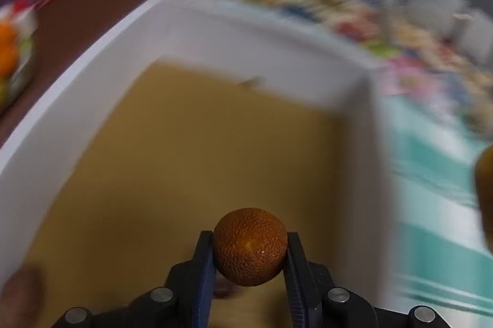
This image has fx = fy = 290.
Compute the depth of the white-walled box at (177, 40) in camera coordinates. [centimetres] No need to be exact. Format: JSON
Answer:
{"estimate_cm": 36}
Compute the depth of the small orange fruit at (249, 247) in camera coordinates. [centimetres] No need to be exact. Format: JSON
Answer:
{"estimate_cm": 11}
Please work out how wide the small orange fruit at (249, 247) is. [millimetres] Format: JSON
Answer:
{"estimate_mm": 29}
